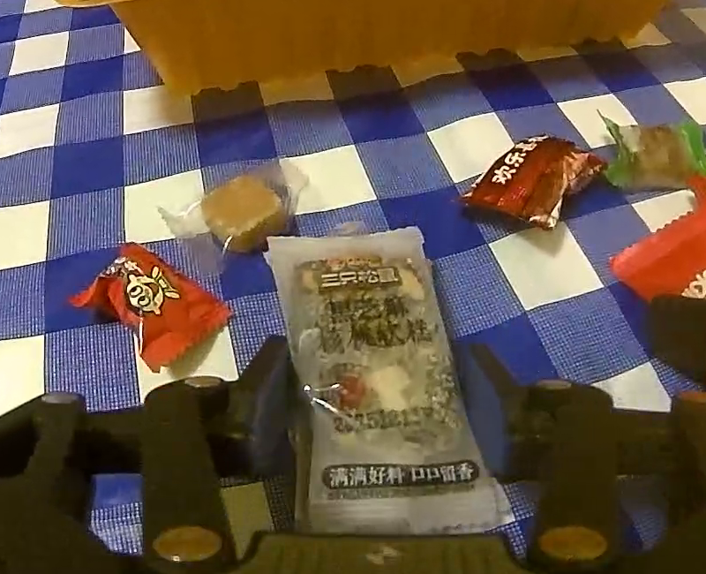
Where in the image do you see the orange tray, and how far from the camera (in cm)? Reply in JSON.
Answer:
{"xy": [399, 26], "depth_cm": 23.4}

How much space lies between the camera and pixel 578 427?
88 millimetres

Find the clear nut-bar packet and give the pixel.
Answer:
[381, 388]

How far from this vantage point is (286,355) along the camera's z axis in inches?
5.52

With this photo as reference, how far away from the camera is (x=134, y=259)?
6.91 inches

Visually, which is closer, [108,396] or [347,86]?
[108,396]

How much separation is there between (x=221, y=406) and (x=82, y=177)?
0.472ft

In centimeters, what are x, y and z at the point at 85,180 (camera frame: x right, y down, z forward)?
(-9.5, -3.5, 21.7)

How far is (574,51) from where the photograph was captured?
264 millimetres

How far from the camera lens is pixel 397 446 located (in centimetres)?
13.8

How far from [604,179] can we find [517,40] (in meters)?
0.081

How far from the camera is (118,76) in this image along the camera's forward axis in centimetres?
25.4

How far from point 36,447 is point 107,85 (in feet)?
0.678

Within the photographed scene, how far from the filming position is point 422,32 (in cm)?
24.2

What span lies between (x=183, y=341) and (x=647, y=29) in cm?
25.4

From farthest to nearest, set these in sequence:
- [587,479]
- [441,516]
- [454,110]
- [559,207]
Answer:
[454,110]
[559,207]
[441,516]
[587,479]

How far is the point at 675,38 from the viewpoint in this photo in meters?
0.274

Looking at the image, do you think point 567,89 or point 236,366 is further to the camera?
point 567,89

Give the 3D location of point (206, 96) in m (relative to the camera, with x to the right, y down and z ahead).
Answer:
(-0.058, -0.073, 0.245)
